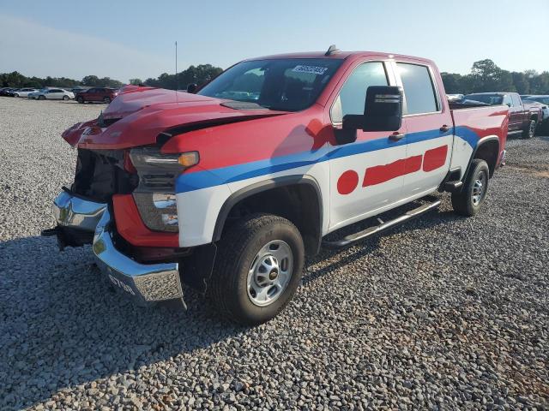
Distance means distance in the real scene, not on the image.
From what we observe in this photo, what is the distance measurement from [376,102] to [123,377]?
7.96ft

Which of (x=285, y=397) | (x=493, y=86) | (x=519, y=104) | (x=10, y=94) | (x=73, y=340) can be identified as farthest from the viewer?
(x=493, y=86)

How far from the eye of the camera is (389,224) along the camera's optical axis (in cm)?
413

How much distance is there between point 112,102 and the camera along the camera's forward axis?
3.34 meters

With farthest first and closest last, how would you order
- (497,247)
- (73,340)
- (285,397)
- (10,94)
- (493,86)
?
1. (493,86)
2. (10,94)
3. (497,247)
4. (73,340)
5. (285,397)

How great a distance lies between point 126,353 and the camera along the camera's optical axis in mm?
2783

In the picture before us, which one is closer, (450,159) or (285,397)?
(285,397)

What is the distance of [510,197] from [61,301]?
7.01 m

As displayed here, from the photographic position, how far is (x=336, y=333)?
3.07 meters

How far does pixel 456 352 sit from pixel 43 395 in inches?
103

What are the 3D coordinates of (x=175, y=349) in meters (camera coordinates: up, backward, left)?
(-0.98, -2.85, 0.67)

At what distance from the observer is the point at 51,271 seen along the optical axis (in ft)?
12.5

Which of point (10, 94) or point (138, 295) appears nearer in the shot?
point (138, 295)

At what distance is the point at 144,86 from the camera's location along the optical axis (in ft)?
13.6

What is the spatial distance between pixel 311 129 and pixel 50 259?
2827 mm

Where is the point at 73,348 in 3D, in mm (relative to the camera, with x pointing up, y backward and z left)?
(-955, -2816, 1345)

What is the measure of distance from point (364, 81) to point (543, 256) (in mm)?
2878

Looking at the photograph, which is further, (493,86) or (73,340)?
(493,86)

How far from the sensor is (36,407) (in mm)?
2307

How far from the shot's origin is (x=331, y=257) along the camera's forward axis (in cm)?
438

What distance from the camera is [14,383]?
247 cm

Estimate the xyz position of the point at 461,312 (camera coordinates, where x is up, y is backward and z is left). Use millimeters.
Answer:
(-869, -3426, -1518)

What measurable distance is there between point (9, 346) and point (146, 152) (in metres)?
1.63
